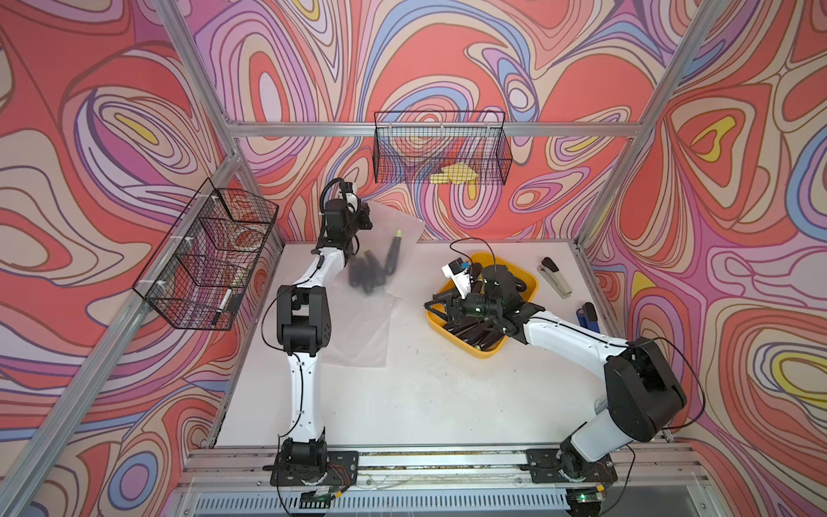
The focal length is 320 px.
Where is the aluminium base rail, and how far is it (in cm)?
(205, 471), 75.8 cm
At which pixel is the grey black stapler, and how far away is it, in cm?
(547, 269), 110.4 cm
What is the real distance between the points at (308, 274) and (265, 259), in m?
0.600
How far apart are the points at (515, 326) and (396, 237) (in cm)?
57.7
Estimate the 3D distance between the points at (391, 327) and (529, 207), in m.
0.662
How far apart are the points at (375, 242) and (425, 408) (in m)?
0.571
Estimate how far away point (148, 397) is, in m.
0.661
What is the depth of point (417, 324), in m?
0.991
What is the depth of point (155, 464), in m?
0.672
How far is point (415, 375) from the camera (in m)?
0.902
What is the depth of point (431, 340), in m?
0.973
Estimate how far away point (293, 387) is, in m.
0.635
